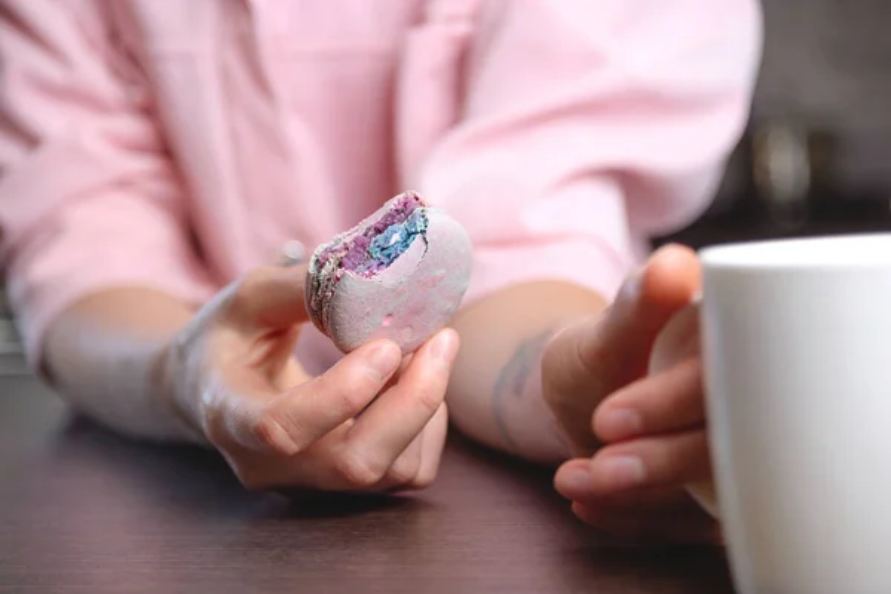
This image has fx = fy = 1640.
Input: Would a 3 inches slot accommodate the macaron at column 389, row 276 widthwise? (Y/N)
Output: Y.
